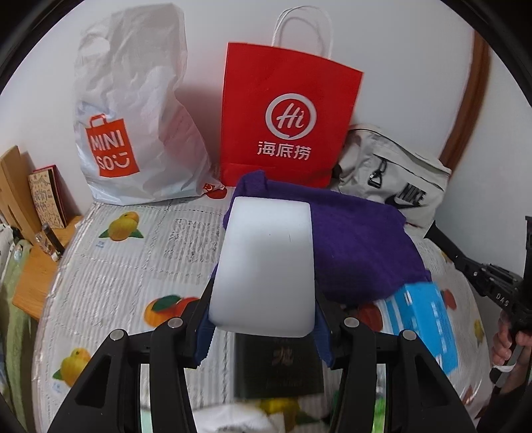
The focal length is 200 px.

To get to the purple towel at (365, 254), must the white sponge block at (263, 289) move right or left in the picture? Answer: Right
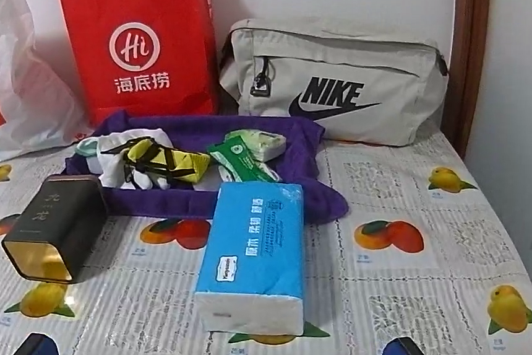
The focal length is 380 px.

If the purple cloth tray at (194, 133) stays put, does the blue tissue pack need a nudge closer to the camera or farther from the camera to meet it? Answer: Farther
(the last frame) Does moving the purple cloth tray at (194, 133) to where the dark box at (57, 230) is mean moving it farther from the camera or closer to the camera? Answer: Closer
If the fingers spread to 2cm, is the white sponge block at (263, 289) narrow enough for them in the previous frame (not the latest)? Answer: No
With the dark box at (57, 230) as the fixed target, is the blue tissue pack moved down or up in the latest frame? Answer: Up
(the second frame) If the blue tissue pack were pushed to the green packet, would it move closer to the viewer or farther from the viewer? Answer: Farther
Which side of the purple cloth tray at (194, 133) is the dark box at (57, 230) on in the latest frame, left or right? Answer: Left
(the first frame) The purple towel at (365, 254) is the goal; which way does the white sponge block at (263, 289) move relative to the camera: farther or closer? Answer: Farther
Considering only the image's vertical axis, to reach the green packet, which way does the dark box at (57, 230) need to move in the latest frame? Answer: Up
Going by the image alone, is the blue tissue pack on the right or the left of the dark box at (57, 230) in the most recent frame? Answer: Right
